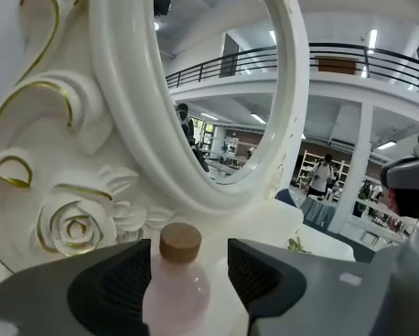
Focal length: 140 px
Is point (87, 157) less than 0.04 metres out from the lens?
nope
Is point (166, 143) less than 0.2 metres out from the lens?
yep
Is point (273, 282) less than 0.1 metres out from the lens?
yep
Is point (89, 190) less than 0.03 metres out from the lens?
nope
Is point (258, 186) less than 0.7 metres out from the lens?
yep
